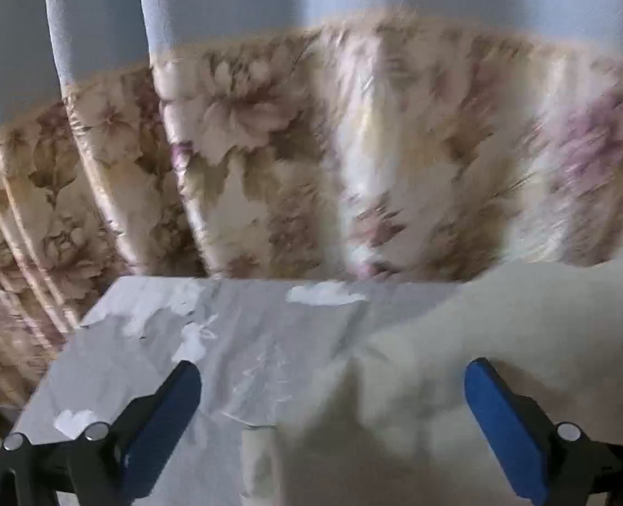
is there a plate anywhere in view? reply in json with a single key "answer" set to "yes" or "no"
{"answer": "no"}

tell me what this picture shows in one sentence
two blue-padded gripper fingers reach over a worn grey surface with a crumpled beige cloth on it, in front of a shiny floral curtain.

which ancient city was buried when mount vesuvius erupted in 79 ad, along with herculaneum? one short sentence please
pompeii was buried in that eruption.

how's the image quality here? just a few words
a bit soft and grainy

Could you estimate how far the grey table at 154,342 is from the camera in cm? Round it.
Approx. 30 cm

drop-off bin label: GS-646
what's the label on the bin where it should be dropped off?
the drop-off bin is labelled GS-646.

